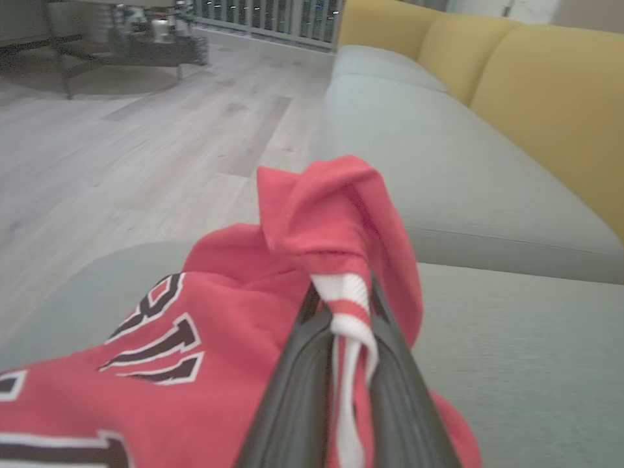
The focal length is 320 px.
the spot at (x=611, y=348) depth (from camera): 0.26 meters
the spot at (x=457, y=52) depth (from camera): 1.52 meters
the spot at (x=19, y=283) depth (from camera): 0.73 meters
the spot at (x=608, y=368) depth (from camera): 0.24 meters
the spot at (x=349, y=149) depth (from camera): 0.65 meters
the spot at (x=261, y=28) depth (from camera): 3.28 meters
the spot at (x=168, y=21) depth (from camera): 2.22 meters
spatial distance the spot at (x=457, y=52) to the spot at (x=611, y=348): 1.68 meters
